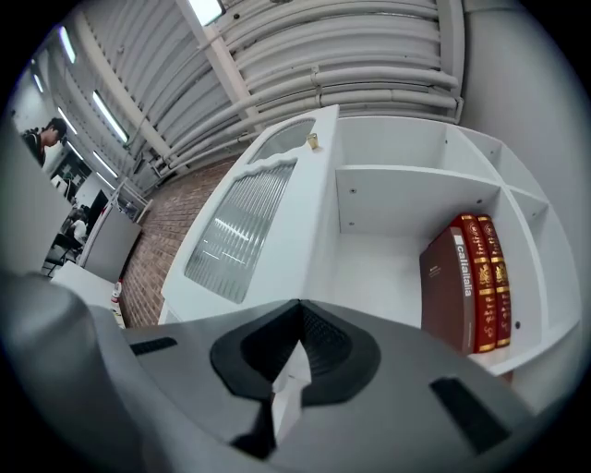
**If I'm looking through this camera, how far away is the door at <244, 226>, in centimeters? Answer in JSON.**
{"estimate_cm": 22}

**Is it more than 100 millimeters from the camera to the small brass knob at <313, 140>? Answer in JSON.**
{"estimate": true}

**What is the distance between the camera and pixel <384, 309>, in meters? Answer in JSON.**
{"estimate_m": 0.30}

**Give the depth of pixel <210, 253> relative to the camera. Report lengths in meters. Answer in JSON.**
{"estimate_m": 0.22}

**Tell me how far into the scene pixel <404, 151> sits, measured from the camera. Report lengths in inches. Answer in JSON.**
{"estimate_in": 16}

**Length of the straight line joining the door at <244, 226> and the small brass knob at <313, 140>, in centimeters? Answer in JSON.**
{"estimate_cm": 20}

